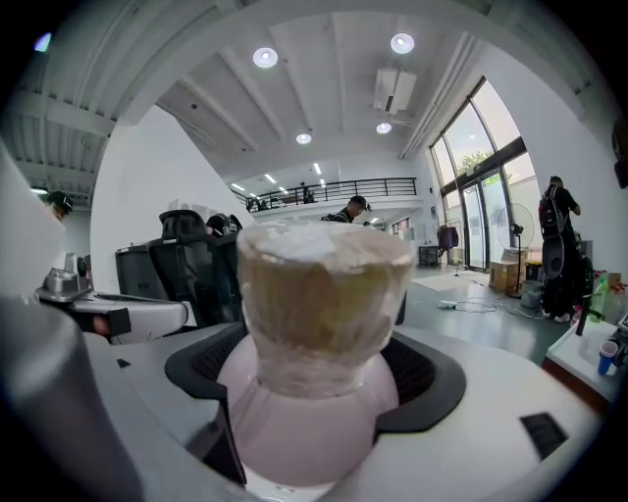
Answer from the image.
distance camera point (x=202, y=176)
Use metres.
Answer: ~2.340 m
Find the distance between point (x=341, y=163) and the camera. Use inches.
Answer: ~196.7 in
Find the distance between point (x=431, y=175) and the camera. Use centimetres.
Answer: ~373.4 cm
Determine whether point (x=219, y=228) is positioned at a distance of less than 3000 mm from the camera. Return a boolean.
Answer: true
